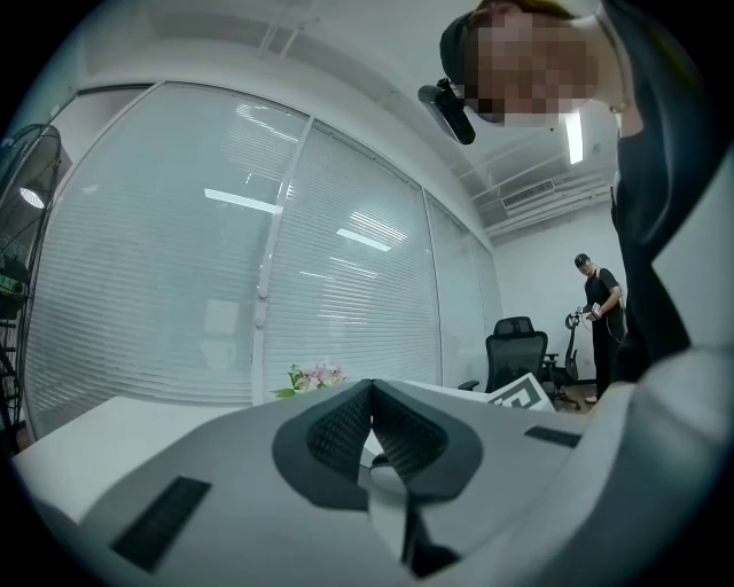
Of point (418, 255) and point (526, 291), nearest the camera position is point (418, 255).
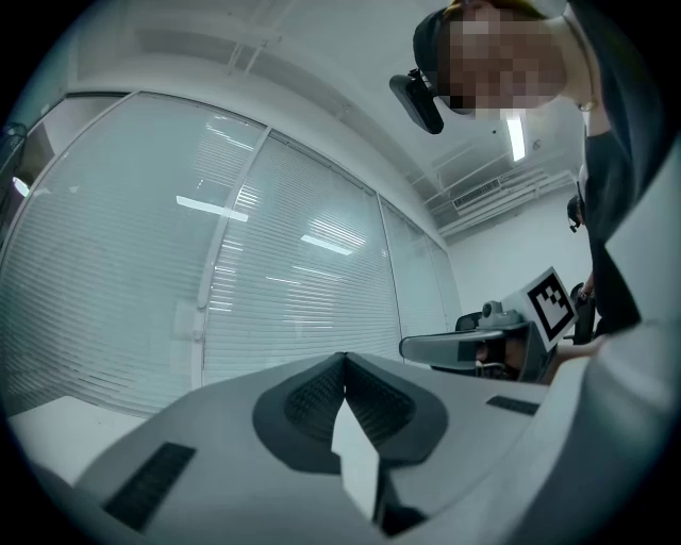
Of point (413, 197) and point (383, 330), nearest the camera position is point (383, 330).
